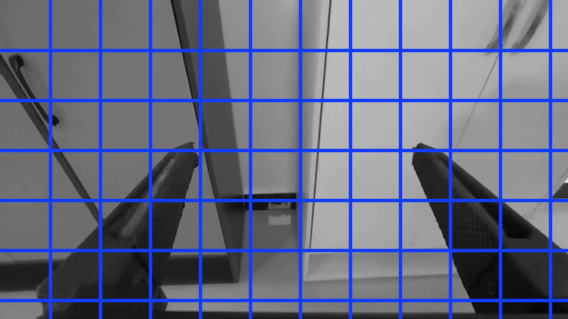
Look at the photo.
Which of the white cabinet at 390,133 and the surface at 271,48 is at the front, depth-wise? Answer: the white cabinet at 390,133
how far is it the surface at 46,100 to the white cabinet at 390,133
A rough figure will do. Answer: 57 centimetres
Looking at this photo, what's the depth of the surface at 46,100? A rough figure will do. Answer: 45 centimetres
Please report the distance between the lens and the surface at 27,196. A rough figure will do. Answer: 57 centimetres
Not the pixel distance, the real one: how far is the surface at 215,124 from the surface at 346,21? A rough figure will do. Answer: 31 centimetres
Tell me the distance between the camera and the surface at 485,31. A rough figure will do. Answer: 42 centimetres
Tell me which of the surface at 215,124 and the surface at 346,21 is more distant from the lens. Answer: the surface at 215,124
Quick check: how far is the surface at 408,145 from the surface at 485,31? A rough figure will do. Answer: 21 centimetres
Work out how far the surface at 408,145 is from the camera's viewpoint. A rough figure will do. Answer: 54 centimetres
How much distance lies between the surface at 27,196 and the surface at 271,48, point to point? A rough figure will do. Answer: 61 centimetres
